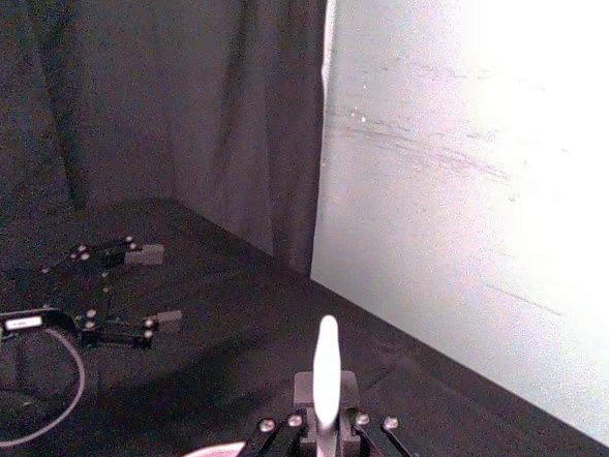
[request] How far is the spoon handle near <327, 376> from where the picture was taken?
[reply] around 14.2 centimeters
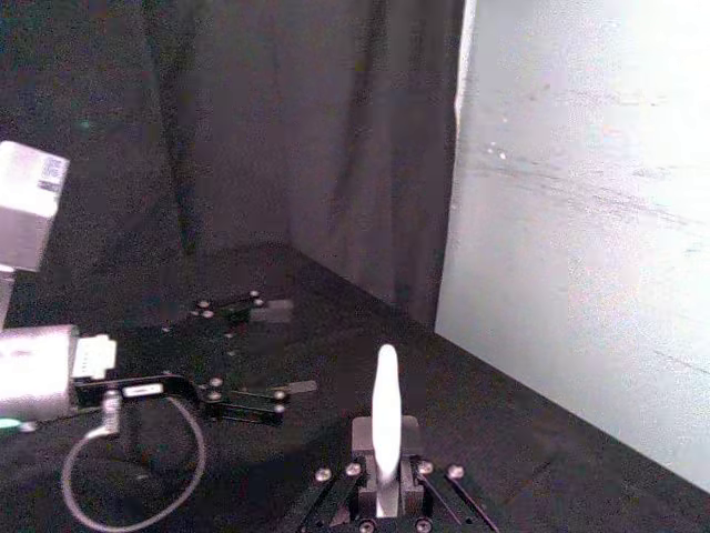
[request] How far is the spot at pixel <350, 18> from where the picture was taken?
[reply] around 69.0 centimeters
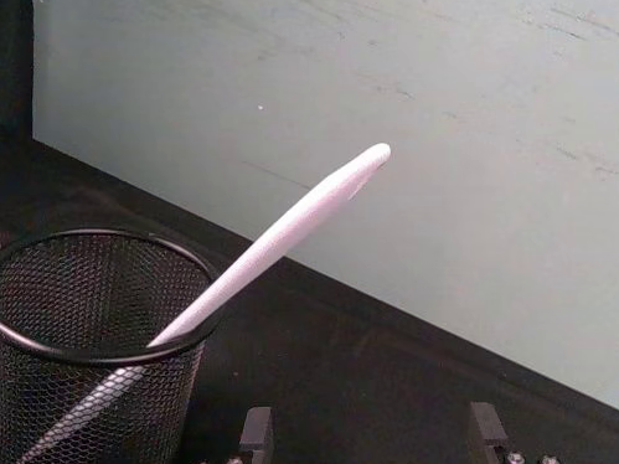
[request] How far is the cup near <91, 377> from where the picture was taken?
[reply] around 16.7 centimeters
